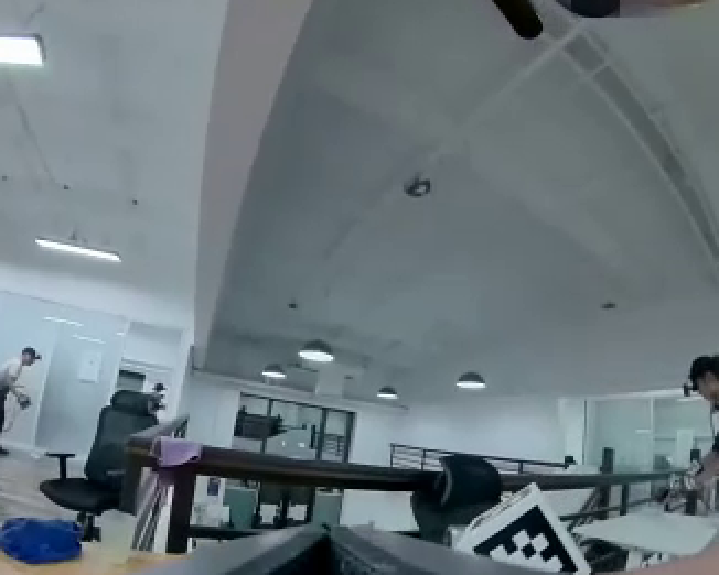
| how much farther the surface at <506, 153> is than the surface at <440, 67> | 0.55 m. |
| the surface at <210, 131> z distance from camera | 1.24 m. |
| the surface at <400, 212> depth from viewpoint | 3.64 m. |
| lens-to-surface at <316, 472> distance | 0.86 m. |
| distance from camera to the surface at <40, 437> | 3.10 m. |
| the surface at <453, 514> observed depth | 0.86 m. |
